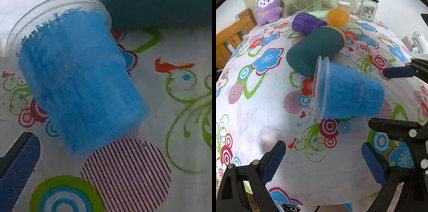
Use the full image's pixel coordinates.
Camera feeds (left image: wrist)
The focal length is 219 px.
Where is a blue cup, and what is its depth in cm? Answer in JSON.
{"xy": [81, 79], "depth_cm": 10.9}
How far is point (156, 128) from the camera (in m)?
0.150
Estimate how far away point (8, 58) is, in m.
0.199
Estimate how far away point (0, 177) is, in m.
0.070
